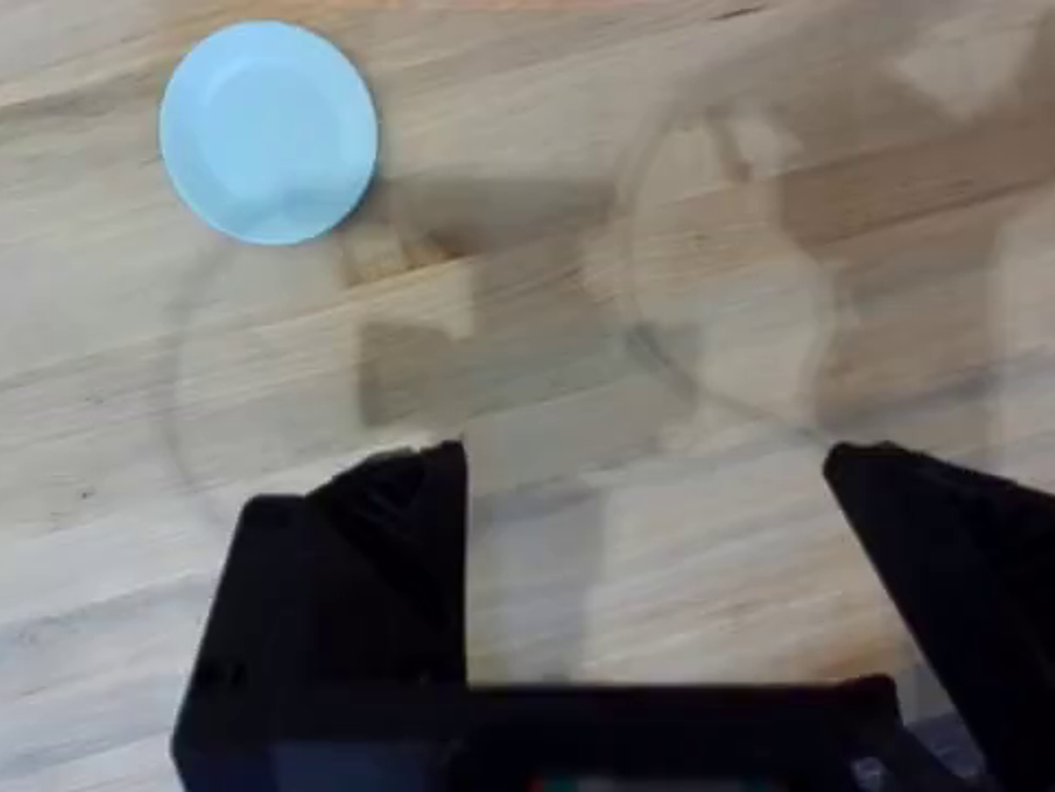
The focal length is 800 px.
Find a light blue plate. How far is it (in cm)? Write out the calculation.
Location: (269, 133)
Opposite edges: (161, 133), (376, 133)
Apparent size = 376 - 161 = 215 px
Real size ≈ 11.4 cm
Depth = focal length * real size / apparent size = 800 * 11.4 / 215 = 42.4 cm
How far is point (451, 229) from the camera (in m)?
0.450
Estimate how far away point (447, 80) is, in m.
0.437
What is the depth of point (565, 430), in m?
0.471
